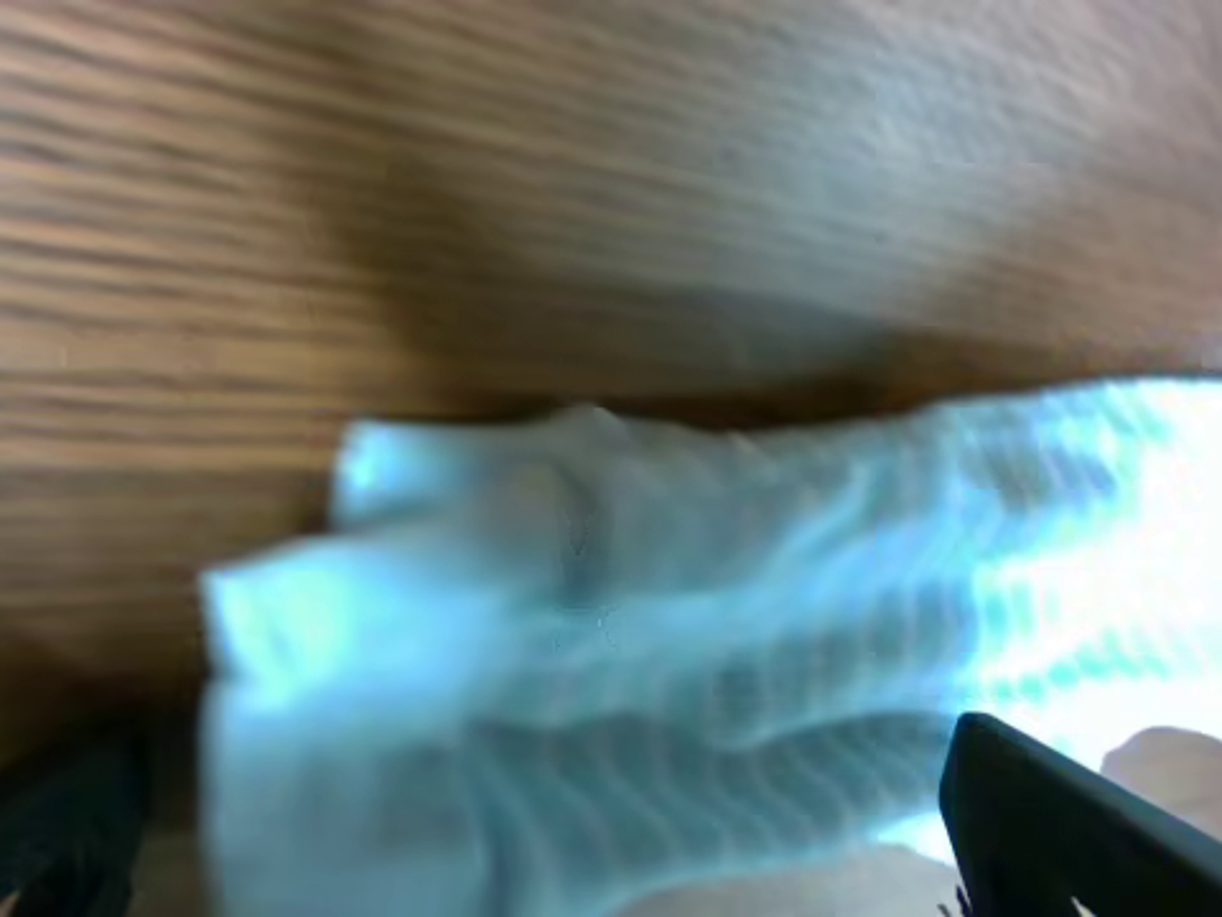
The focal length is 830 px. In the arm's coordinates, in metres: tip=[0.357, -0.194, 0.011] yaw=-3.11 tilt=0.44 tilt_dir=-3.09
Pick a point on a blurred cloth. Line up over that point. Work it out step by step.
Blurred cloth: pixel (757, 635)
Going straight down, the gripper lands at: (498, 679)
Error right in the image ≈ 0.044 m
Error up in the image ≈ -0.008 m (measured in the arm's xy plane; from this camera angle, the point appears above the landing spot)
Image right, in the arm's axes = (cos(yaw), sin(yaw)) = (cos(-3.11), sin(-3.11)) = (-1.000, -0.032)
Image up, in the arm's axes = (-sin(yaw), cos(yaw)) = (0.032, -1.000)
Move = error right × image right + error up × image up = 0.044 × (-1.000, -0.032) + (-0.008) × (0.032, -1.000) = (-0.044, 0.007) m
Goal = tip + move = (0.357, -0.194) + (-0.044, 0.007) = (0.313, -0.187) m
Length of the move = √((-0.044)² + 0.007²) = 0.045 m
Lined up before moving (within 0.02 m)? 0.045 ≥ 0.02, so no
